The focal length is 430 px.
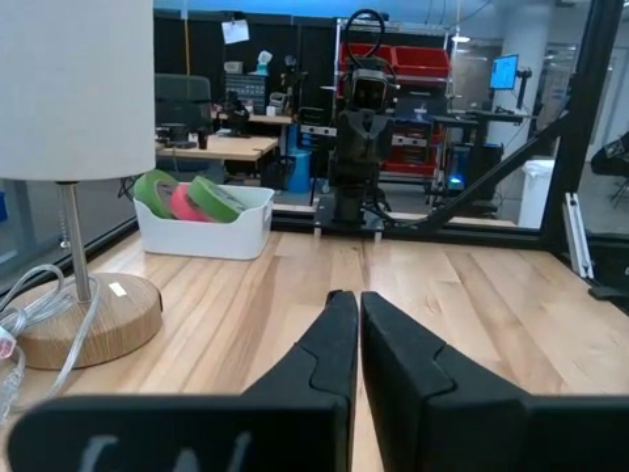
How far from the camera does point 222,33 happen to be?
473.6 cm

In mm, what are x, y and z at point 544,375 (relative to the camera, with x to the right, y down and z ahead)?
(223, 135, 403)

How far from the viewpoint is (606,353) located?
1.454ft

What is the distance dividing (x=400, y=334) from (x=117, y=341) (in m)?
0.38

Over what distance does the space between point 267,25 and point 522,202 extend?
10.834 feet

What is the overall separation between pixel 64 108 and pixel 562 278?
2.185 ft

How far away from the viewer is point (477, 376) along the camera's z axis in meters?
0.06

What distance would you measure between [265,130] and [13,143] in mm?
4586

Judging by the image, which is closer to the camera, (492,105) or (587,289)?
(587,289)

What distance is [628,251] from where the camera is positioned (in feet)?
2.41

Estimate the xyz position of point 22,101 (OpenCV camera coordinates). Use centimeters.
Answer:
(-20.2, -9.3, 29.6)

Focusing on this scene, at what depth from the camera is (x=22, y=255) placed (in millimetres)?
2624

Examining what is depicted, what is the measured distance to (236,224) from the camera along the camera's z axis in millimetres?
616

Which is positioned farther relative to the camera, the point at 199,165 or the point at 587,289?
the point at 199,165

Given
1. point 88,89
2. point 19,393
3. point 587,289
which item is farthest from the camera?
point 587,289

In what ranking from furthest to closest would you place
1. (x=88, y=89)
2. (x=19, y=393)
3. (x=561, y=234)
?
(x=561, y=234) → (x=19, y=393) → (x=88, y=89)

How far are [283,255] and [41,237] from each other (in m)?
2.86

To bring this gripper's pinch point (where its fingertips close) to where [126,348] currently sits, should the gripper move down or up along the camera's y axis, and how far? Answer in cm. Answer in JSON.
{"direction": "down", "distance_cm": 8.5}

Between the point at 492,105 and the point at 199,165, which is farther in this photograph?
the point at 492,105

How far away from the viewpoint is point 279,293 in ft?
1.78

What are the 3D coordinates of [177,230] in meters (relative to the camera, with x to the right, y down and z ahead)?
(-0.201, -0.009, 0.627)

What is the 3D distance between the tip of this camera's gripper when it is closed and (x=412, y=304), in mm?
439

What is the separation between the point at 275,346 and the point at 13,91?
302 mm

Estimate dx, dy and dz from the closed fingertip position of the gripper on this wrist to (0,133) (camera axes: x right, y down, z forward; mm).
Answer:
(-228, -91, 184)

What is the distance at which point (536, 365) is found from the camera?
0.42 meters

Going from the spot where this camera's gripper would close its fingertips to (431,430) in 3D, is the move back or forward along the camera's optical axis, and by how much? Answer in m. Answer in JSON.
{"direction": "back", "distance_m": 0.051}

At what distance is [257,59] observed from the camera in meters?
4.87
